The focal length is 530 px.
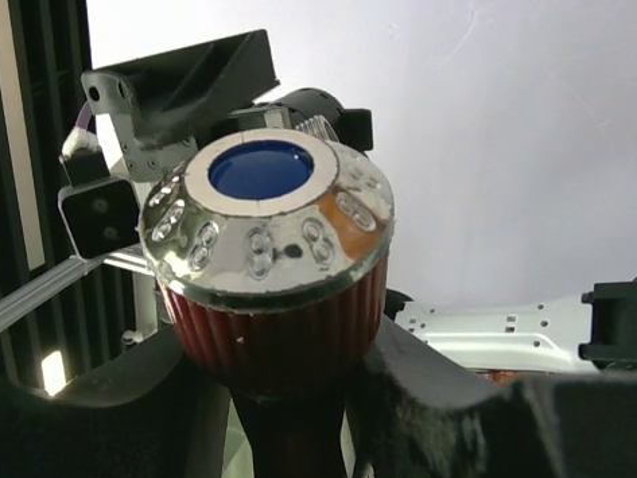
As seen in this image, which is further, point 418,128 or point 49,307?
point 49,307

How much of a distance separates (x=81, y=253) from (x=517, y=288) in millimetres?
646

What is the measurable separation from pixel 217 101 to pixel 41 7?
221.8 centimetres

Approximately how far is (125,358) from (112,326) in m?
3.044

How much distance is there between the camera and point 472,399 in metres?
0.067

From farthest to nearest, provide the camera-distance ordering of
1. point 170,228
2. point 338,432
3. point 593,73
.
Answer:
point 593,73 > point 338,432 > point 170,228

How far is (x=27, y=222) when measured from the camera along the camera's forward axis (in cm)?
220.2

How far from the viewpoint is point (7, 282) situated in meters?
2.183

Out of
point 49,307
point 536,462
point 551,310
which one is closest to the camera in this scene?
point 536,462

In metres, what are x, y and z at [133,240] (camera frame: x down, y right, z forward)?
(0.001, -0.110, 0.307)

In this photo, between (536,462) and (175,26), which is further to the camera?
(175,26)

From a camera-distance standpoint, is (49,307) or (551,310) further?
(49,307)

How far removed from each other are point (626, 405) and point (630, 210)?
2.479ft

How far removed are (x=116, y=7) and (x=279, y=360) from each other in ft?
2.829

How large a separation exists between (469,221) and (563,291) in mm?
164

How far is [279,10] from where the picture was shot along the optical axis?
0.715m

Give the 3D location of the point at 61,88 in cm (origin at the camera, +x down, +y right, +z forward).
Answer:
(-65.4, -111.5, 219.1)

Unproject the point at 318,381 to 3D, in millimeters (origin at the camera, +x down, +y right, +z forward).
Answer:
(22, 0, 83)

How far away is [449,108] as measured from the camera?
702 millimetres

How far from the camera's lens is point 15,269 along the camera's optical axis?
7.110 ft

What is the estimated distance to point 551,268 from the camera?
752 mm

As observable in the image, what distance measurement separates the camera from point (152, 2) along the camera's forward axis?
2.511ft

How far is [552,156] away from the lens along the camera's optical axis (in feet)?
2.259
